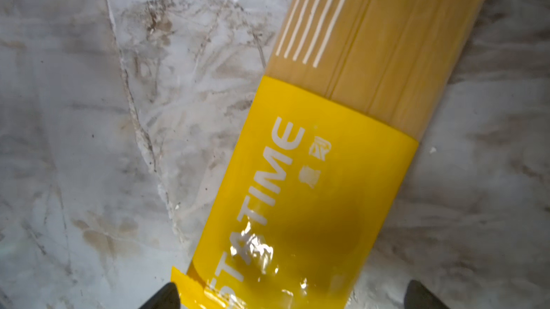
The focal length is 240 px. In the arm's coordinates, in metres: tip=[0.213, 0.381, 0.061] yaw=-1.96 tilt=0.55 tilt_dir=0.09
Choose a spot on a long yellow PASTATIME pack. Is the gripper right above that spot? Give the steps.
Long yellow PASTATIME pack: pixel (371, 40)
Spot straight below the gripper: (301, 268)
Error right in the image ≈ 0.033 m
Error up in the image ≈ 0.101 m
Image right, in the arm's axes = (cos(yaw), sin(yaw)) = (cos(-1.96), sin(-1.96)) = (-0.379, -0.925)
Image up, in the arm's axes = (-sin(yaw), cos(yaw)) = (0.925, -0.379)
Move = error right × image right + error up × image up = 0.033 × (-0.379, -0.925) + 0.101 × (0.925, -0.379) = (0.081, -0.069) m
Target = tip + move = (0.213, 0.381) + (0.081, -0.069) = (0.294, 0.312) m
Length of the move = √(0.081² + (-0.069)²) = 0.106 m
Lined up (within 0.02 m)? 0.106 ≥ 0.02, so no
